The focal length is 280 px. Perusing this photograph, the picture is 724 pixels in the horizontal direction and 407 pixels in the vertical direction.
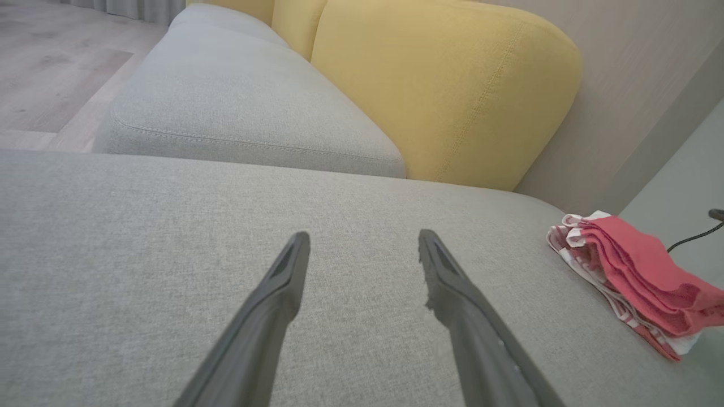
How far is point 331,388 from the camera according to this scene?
140mm

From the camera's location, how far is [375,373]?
0.153 metres

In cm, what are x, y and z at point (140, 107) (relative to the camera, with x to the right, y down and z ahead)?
(-33.4, -16.5, 40.5)

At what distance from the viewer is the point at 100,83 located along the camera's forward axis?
1181 mm

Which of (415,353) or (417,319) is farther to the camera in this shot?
(417,319)

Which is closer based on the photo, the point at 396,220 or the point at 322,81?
the point at 396,220

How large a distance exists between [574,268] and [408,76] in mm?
573

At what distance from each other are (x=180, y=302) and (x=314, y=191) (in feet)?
0.568

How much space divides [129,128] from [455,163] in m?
0.581

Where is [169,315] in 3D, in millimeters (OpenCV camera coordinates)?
(-102, 53, 143)

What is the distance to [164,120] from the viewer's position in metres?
0.399

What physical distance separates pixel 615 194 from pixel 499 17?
0.489 metres

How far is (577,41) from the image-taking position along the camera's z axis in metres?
0.635

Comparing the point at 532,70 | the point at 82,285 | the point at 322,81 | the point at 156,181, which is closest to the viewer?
the point at 82,285

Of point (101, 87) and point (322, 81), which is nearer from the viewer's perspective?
point (322, 81)

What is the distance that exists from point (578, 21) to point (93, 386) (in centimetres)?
98.3

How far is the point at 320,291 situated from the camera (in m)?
0.185

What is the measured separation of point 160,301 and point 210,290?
0.025 meters

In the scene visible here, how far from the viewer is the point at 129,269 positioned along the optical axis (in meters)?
0.157

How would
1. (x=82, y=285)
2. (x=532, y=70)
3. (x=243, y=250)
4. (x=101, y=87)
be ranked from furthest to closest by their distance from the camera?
(x=101, y=87)
(x=532, y=70)
(x=243, y=250)
(x=82, y=285)

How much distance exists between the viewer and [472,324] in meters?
0.066

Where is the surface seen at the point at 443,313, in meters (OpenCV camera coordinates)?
(0.024, 0.029, 0.081)

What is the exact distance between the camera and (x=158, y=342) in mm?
132
